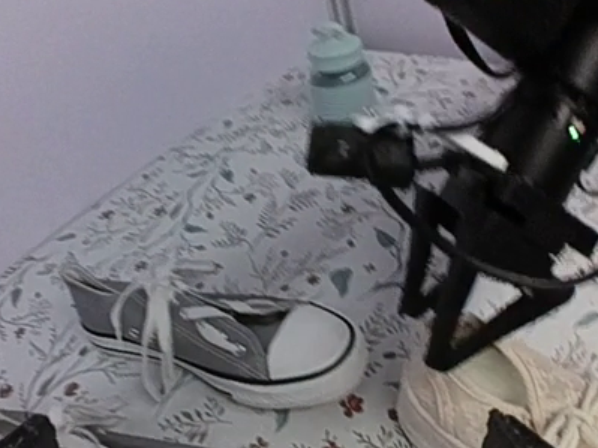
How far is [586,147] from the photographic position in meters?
0.225

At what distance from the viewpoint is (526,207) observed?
0.686 feet

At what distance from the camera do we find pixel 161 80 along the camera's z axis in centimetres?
63.8

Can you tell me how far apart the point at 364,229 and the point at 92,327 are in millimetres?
257

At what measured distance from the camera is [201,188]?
0.585 m

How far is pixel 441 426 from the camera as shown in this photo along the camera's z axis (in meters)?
0.261

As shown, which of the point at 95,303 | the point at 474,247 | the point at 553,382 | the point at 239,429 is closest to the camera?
the point at 474,247

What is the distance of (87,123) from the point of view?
57.5 cm

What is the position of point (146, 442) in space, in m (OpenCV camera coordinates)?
(-0.095, 0.140, 0.296)

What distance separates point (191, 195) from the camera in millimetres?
580

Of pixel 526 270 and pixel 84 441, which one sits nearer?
pixel 526 270

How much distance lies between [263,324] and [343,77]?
1.177 feet

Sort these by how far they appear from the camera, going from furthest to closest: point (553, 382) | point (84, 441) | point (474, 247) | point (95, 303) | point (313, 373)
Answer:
point (95, 303) > point (313, 373) > point (84, 441) > point (553, 382) > point (474, 247)

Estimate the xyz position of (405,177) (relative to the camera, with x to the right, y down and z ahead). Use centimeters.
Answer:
(4.9, -2.1, 23.1)

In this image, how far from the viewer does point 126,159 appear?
0.634m

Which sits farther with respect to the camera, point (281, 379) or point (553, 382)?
point (281, 379)

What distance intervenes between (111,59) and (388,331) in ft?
1.489

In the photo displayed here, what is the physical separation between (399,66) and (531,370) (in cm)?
58.0

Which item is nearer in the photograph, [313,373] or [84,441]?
[84,441]

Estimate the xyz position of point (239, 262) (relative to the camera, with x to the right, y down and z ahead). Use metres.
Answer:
(-0.056, 0.036, 0.474)

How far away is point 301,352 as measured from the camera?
0.326 meters

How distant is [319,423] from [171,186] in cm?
36.9

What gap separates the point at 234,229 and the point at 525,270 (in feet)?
1.120
